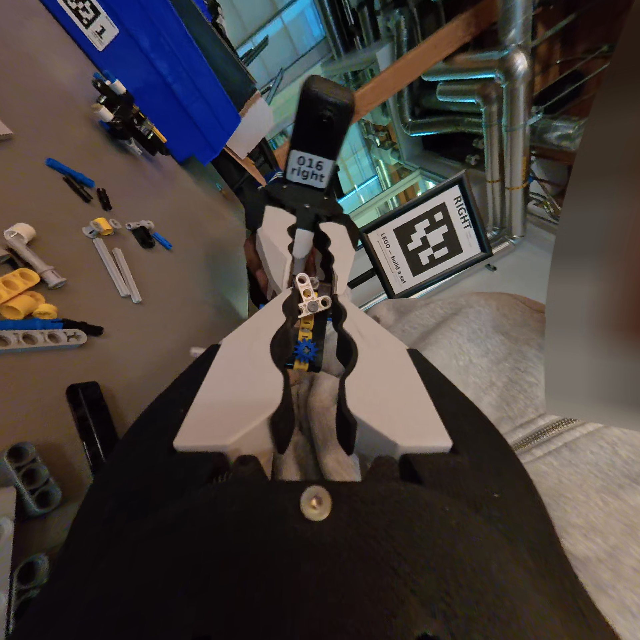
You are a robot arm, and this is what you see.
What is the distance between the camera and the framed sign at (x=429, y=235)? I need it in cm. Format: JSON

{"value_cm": 75.4}

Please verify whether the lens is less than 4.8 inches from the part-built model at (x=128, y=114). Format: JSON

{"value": false}

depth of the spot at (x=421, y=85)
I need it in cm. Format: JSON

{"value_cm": 333.0}

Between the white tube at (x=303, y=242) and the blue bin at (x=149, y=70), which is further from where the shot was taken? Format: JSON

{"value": "blue bin"}

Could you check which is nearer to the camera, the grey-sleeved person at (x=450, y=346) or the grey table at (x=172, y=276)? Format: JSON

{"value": "grey table"}

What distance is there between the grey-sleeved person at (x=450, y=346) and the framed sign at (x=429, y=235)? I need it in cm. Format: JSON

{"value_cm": 57.2}

